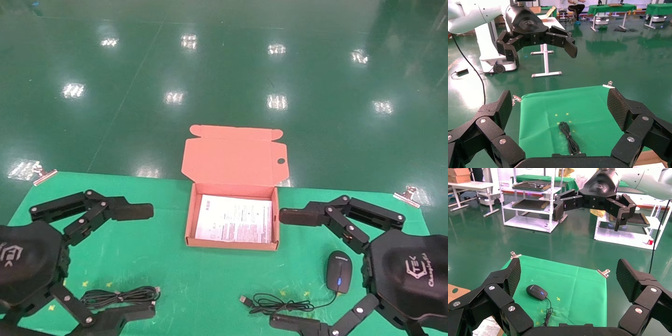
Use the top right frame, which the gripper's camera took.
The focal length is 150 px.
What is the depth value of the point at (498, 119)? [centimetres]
11.0 cm

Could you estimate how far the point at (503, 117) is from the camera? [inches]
4.7 in

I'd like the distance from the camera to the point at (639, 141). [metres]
0.081 m

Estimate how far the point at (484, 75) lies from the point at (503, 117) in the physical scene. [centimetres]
251.2 cm

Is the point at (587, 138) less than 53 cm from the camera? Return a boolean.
False

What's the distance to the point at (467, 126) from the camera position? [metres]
0.092 m

